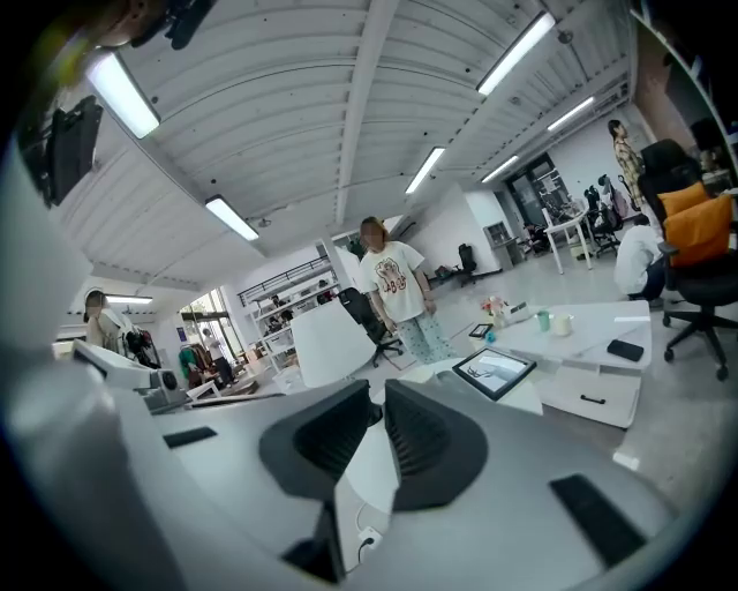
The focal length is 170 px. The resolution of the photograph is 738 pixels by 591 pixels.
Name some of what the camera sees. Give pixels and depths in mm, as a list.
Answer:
- person [394,289]: 1346 mm

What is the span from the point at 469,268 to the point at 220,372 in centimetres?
754.8

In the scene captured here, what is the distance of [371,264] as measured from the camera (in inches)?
54.64

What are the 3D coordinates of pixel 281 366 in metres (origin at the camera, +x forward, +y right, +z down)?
(3.410, -2.053, 1.609)

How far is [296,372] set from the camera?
292.3cm

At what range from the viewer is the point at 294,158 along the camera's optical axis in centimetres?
175.3

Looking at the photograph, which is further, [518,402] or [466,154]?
[466,154]

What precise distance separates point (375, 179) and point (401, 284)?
2655 millimetres

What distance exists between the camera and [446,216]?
4.77 m

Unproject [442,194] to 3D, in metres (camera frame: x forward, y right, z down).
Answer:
(4.553, 1.988, -2.934)

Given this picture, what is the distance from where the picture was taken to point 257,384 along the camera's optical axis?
3412 mm

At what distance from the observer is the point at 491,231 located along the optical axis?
405.2 centimetres

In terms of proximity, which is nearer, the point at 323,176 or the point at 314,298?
the point at 323,176

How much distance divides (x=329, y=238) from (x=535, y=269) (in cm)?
473.0

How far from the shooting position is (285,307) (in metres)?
3.31

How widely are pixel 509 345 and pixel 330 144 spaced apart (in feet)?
8.95

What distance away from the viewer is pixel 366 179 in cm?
287.4

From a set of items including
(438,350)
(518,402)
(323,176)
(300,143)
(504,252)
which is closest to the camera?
(518,402)
